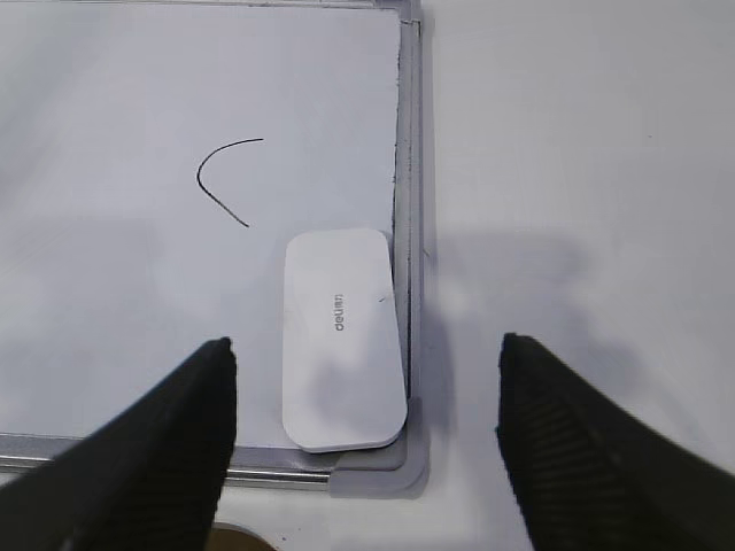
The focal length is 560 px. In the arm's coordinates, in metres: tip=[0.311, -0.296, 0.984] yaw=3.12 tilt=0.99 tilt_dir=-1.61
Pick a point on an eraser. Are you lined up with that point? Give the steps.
Eraser: at (343, 338)
Going straight down, the gripper lands at: (348, 513)
Gap right in the picture ~ -0.004 m
Gap up in the picture ~ 0.080 m
Picture right, in the arm's axes = (cos(yaw), sin(yaw)) = (cos(3.12), sin(3.12)) = (-1.000, 0.022)
Picture up, in the arm's axes = (-sin(yaw), cos(yaw)) = (-0.022, -1.000)
Move = gap right * picture right + gap up * picture up = -0.004 * (-1.000, 0.022) + 0.080 * (-0.022, -1.000) = (0.002, -0.080) m
New position = tip + move = (0.311, -0.296) + (0.002, -0.080) = (0.313, -0.376) m
Distance to move = sqrt(0.002**2 + (-0.080)**2) = 0.080 m
Lined up (within 0.02 m)? 0.080 >= 0.02, so no
